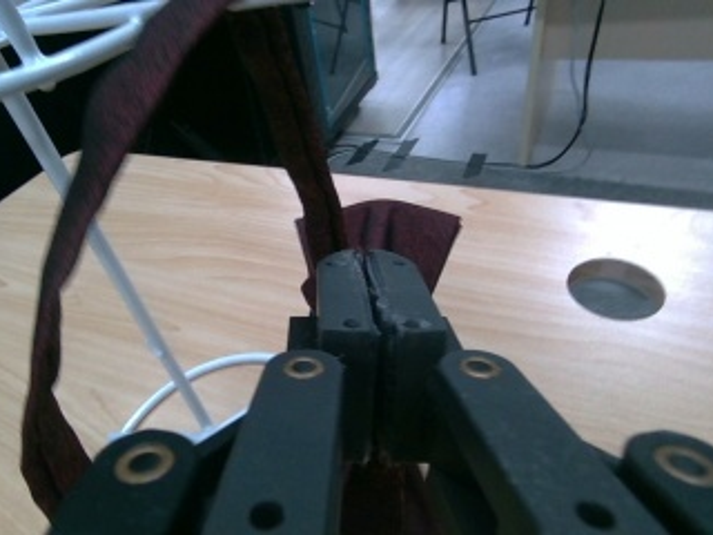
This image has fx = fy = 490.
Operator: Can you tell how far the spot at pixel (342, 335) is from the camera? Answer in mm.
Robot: 78
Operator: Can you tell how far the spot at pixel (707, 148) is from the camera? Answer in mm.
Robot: 1449
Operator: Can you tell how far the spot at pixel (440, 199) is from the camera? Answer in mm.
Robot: 366
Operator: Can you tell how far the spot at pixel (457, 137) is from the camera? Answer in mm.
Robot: 1708
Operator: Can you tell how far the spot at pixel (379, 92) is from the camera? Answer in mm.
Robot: 2082
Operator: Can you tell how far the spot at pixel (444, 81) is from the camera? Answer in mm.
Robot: 2045
